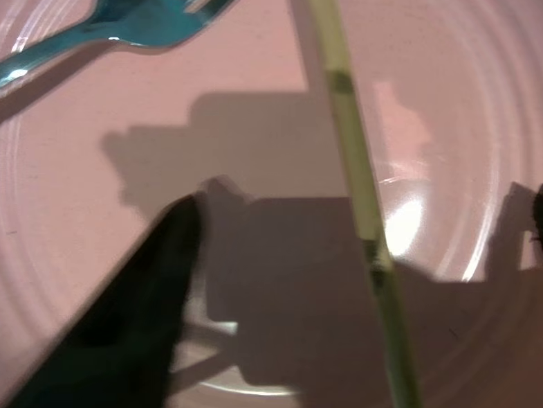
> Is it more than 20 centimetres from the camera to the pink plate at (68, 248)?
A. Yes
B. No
B
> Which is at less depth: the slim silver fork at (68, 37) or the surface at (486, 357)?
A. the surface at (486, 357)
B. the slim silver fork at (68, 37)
A
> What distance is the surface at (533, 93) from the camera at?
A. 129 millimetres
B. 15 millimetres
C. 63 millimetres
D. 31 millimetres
A
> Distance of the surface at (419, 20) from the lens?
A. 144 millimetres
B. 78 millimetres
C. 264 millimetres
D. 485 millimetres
A
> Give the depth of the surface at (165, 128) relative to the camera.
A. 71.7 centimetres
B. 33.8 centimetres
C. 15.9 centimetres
C
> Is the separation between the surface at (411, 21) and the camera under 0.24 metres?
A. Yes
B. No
A
